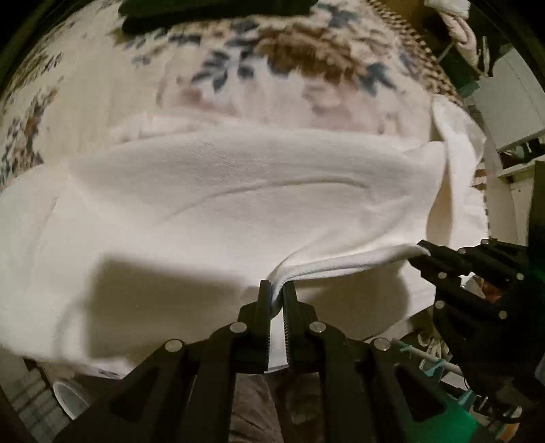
the spot at column 447, row 222 z-depth	19.3 cm
white pants in frame	yes
the spot at column 203, row 122 distance from viewpoint	16.5 cm
